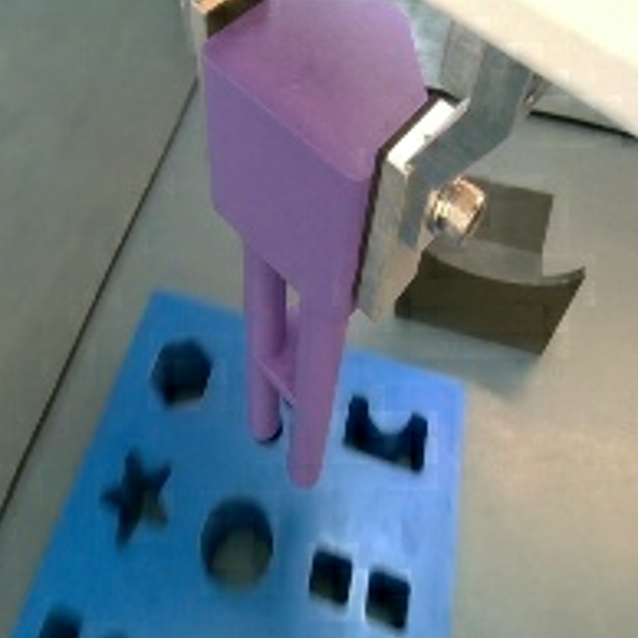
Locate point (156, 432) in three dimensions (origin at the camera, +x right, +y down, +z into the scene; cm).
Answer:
(-10.4, 5.4, 32.1)

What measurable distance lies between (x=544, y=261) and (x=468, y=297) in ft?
0.330

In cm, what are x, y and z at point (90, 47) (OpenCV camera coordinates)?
(-20.0, -17.9, 43.0)

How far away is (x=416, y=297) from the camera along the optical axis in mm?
411

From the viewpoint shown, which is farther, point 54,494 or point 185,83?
point 185,83

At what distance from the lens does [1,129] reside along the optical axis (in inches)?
14.03

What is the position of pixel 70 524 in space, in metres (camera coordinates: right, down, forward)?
(-0.147, 0.091, 0.292)

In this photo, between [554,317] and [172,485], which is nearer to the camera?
[172,485]

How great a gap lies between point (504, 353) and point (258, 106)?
1.101 ft

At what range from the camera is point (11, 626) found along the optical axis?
0.309 meters

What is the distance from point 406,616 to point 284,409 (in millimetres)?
114

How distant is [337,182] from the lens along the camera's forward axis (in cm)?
13.2

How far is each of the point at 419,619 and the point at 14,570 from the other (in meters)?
0.258

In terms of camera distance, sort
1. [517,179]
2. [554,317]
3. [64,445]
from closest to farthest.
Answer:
[64,445] → [554,317] → [517,179]

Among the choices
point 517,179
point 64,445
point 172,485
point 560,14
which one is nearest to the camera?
point 560,14

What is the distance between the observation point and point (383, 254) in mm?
139

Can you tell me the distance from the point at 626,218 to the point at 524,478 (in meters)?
0.236

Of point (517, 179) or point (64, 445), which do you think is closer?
point (64, 445)

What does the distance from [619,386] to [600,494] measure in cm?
7.5

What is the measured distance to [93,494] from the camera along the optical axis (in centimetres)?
30.0

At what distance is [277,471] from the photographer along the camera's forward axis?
0.314 m

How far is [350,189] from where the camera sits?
130 millimetres

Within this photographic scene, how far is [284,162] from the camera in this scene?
139 millimetres
